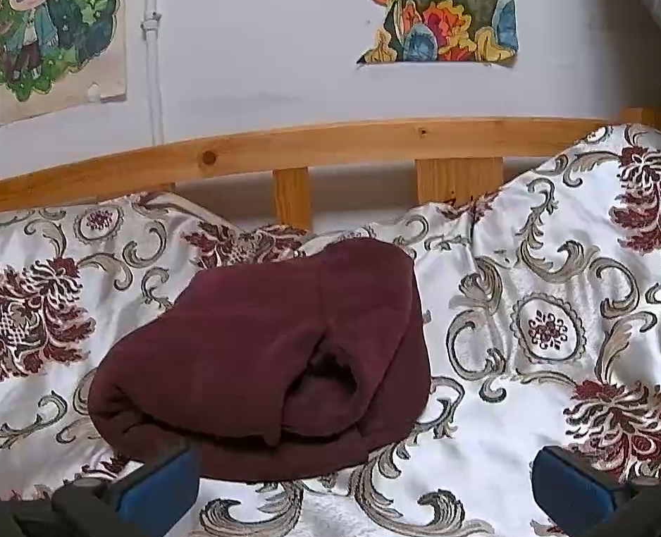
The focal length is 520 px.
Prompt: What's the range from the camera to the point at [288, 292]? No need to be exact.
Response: It's 0.44 m away.

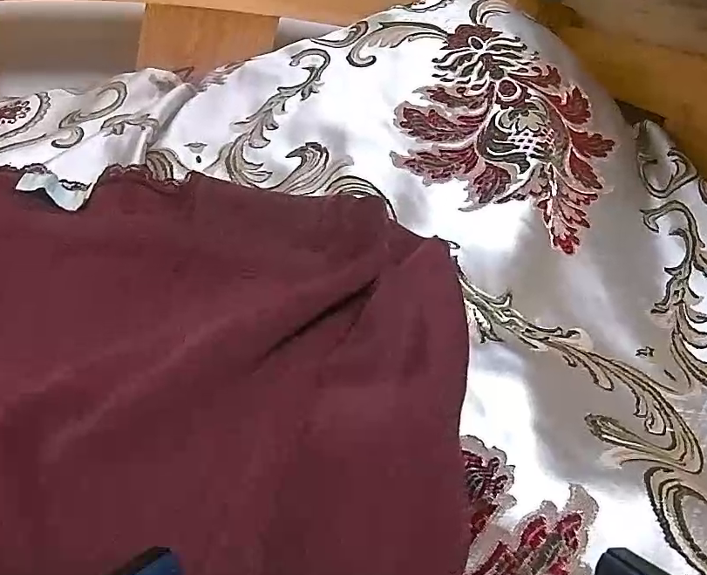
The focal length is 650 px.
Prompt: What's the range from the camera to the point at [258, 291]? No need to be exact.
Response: It's 0.27 m away.

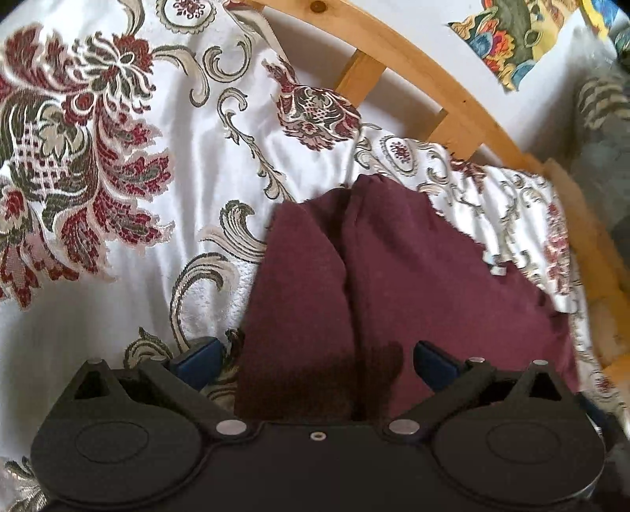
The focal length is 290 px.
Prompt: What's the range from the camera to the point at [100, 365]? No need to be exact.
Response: It's 0.08 m away.

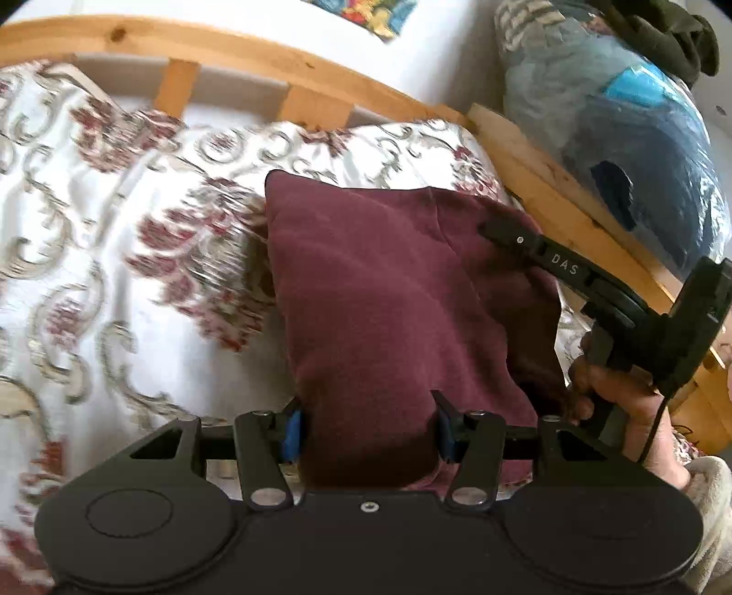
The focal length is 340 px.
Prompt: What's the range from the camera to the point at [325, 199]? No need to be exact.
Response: It's 0.21 m away.

